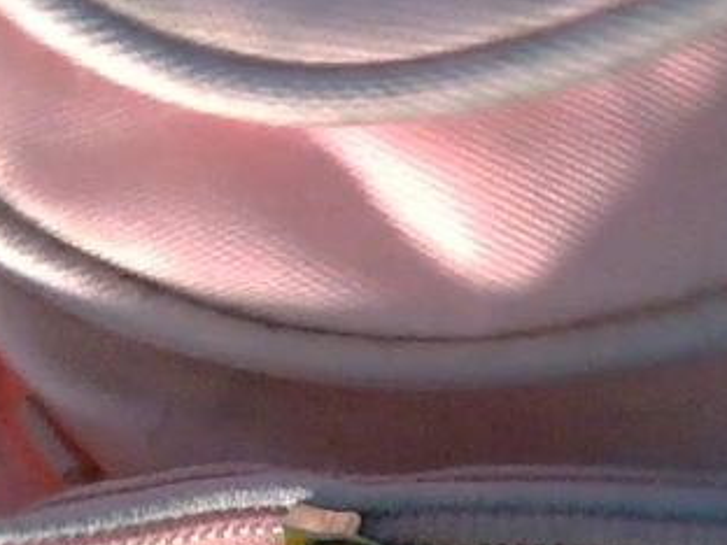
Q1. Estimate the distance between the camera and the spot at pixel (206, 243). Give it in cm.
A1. 10.4cm.

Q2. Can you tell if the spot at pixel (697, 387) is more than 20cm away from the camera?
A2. No.

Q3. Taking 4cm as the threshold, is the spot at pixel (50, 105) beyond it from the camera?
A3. Yes.

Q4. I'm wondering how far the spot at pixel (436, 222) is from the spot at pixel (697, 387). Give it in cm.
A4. 3.4cm.

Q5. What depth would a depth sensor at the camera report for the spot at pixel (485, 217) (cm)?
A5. 10.1cm.

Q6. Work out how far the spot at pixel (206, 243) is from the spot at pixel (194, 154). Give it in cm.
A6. 1.0cm.

